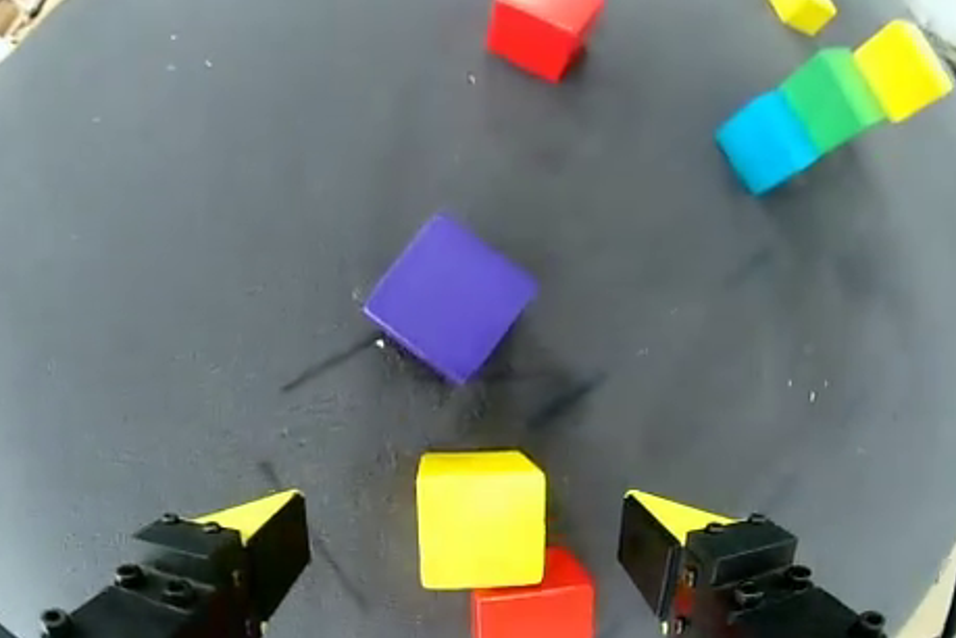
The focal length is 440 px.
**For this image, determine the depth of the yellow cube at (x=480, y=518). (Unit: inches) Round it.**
4

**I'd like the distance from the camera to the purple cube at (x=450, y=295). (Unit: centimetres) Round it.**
10

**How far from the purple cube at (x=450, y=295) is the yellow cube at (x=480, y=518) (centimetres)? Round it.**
5

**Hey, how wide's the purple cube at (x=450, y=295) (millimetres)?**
30

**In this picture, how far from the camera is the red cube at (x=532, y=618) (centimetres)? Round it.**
9

